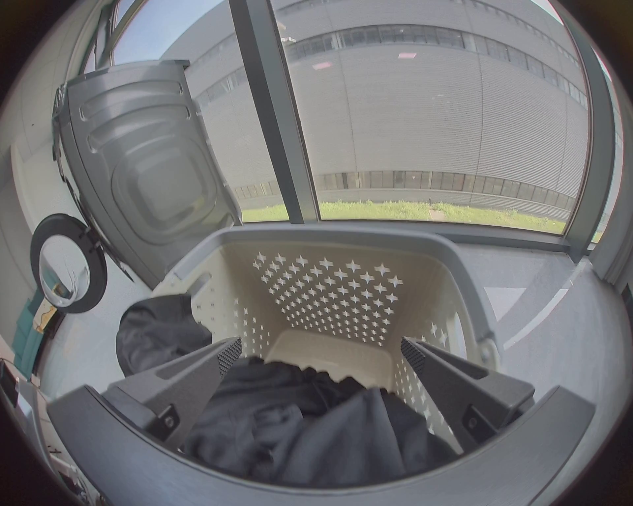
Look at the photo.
Prompt: How far apart, point to point, are point column 386, row 170 and point column 229, row 204? (in metres) Return JSON.
Response: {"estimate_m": 0.609}

Prompt: Between point column 259, row 317 and point column 253, row 119, which is nearer the lens? Return JSON.
Response: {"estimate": "point column 259, row 317"}

Prompt: Any idea how far point column 259, row 317 is from point column 398, row 225? (in metres) Return JSON.
Response: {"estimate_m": 0.677}

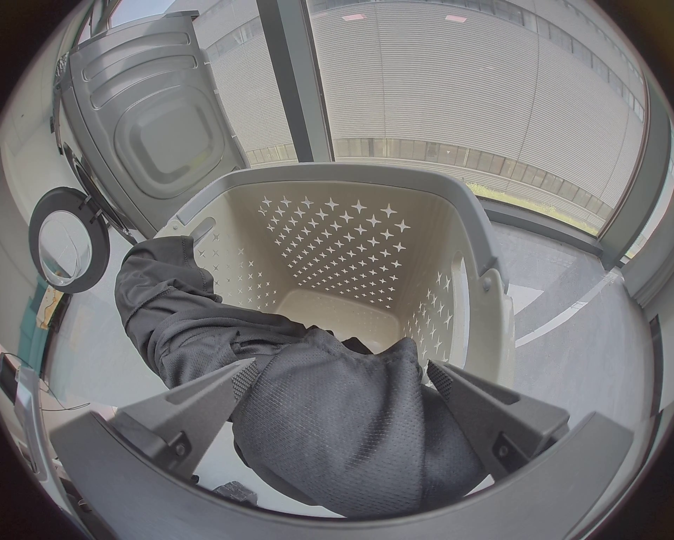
Prompt: How far apart, point to point, are point column 371, row 158 and point column 434, row 197? (in metres) Return JSON.
Response: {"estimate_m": 0.601}

Prompt: Between point column 182, row 274 and point column 434, row 197, which is nearer the lens? Return JSON.
Response: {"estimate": "point column 434, row 197"}

Prompt: Any idea how far point column 461, row 217 is from point column 313, row 148? (in metres) Return JSON.
Response: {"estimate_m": 0.623}

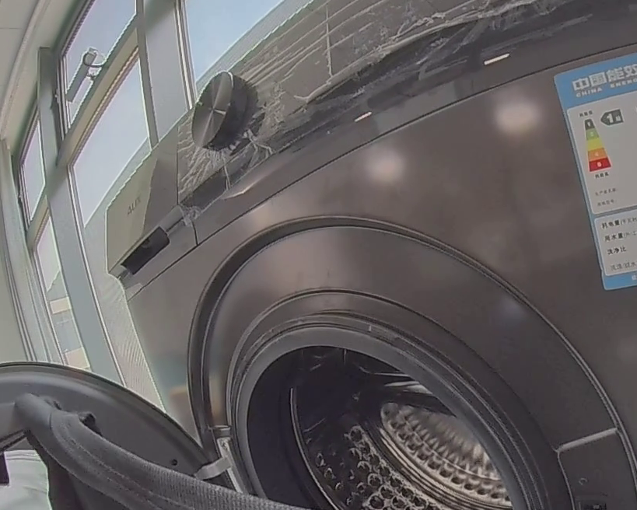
Prompt: How far apart, point to point, are point column 350, row 227 and point column 458, row 375? (in metres) Return JSON.
Response: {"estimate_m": 0.119}

Prompt: Between point column 634, row 304 and point column 458, row 375, which is nearer the lens? Return JSON.
Response: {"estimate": "point column 634, row 304"}

Prompt: Any idea how far point column 173, row 346 is from point column 394, row 276? (in metres) Return JSON.
Response: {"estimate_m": 0.308}

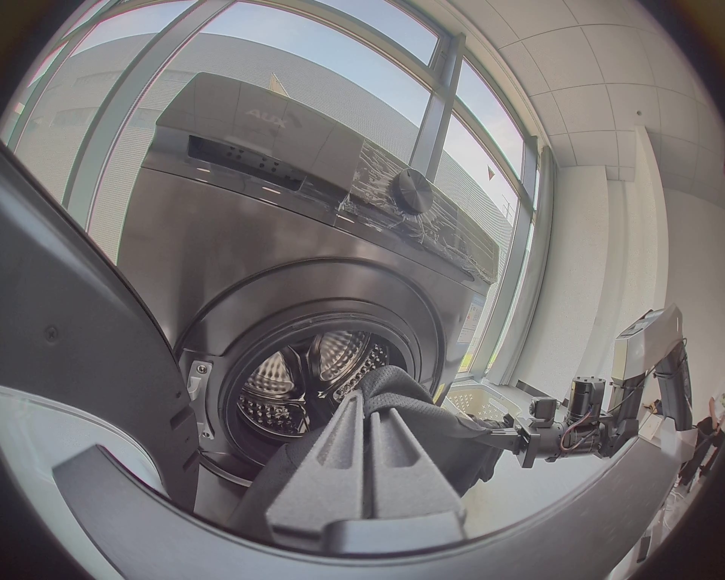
Prompt: How far apart, point to point, are point column 253, row 330 and point column 318, row 310? (in metres) Return JSON.
Response: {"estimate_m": 0.078}

Prompt: Between point column 421, row 160 and point column 314, row 182, which is nearer the lens? Return JSON.
Response: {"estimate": "point column 314, row 182"}

Prompt: Any idea how far point column 507, row 353 is from point column 265, row 442? (in metres) Return JSON.
Response: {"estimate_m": 2.196}

